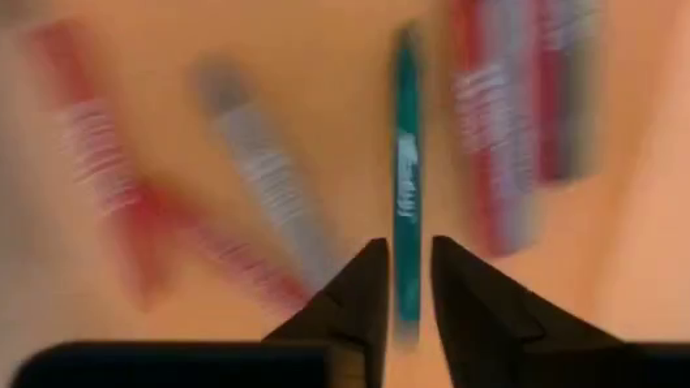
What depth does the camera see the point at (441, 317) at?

9.4 cm

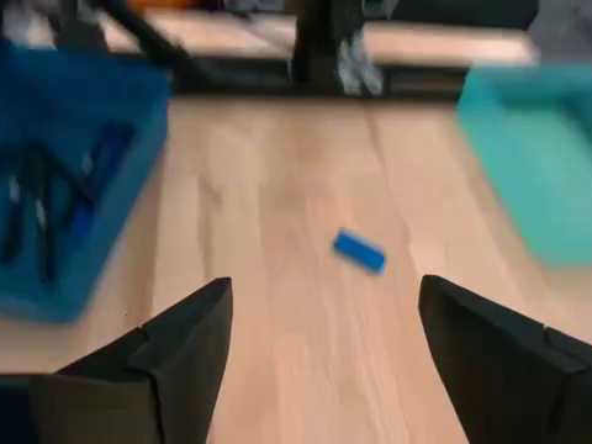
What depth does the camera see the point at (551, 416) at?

6.1 cm

